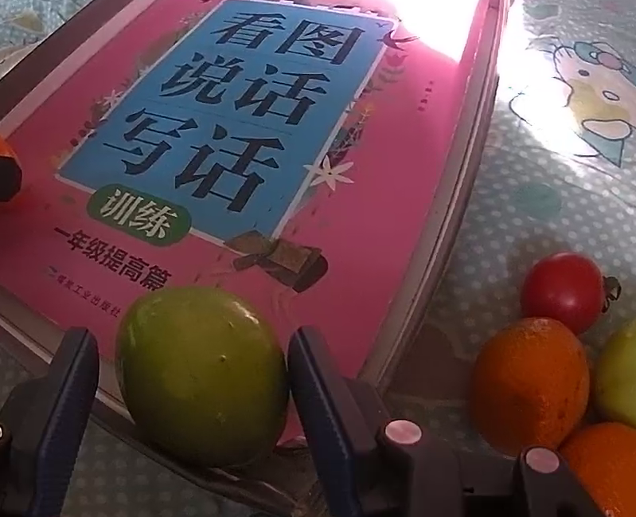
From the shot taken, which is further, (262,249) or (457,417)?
(262,249)

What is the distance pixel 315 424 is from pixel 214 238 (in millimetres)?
99

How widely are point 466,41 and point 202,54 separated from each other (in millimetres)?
143

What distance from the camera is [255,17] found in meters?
0.259

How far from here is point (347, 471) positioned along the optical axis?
75 millimetres

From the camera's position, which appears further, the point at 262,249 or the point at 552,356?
the point at 262,249

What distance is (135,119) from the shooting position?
8.47 inches

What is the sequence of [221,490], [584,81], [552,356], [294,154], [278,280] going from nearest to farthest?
[221,490], [552,356], [278,280], [294,154], [584,81]

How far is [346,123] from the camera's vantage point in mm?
203

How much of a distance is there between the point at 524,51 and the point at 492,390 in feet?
0.643

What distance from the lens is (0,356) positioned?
6.33 inches

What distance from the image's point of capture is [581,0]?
27.4 cm

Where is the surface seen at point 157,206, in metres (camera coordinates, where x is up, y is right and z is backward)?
(0.020, -0.063, -0.184)

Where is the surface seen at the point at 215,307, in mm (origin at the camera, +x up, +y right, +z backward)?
(-11, -22, -103)

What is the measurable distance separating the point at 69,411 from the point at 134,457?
0.228 ft

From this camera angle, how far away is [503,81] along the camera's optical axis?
22.5cm

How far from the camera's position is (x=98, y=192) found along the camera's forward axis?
192 mm

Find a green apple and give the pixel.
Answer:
[202,372]
